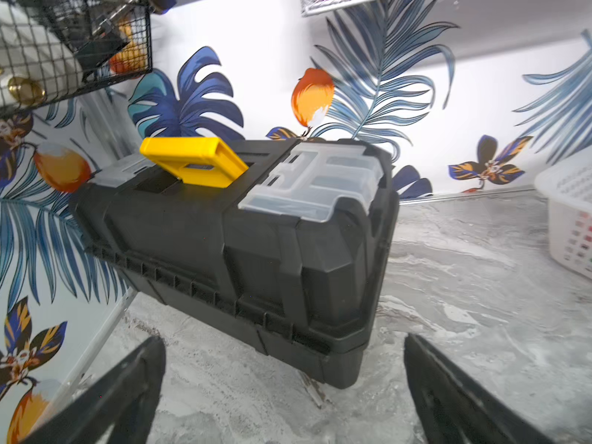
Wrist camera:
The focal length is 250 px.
In this image, the depth of the yellow handle located at (x=206, y=175) is roughly 0.274 metres.
The spot at pixel (x=81, y=356) lies at roughly 0.354 metres from the camera.
The spot at pixel (x=153, y=175) appears at a camera distance of 0.315 metres.
The straight-line distance between the spot at pixel (x=558, y=297) and the yellow handle located at (x=206, y=175) is 0.426 metres.
